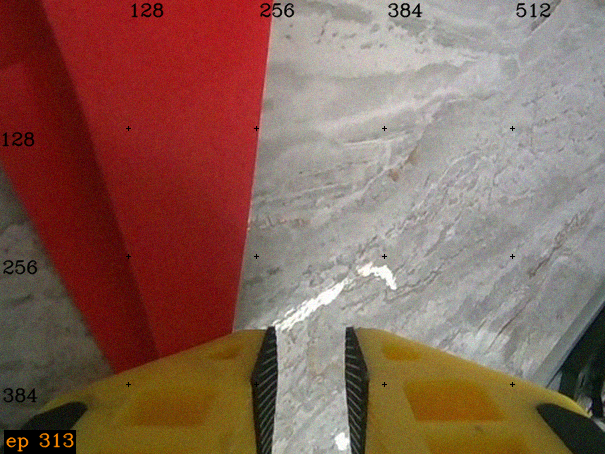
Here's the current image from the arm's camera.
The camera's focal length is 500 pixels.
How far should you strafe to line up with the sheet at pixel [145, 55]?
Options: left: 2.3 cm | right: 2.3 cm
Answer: left: 2.3 cm
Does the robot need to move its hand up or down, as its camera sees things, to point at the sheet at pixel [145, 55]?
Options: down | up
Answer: up
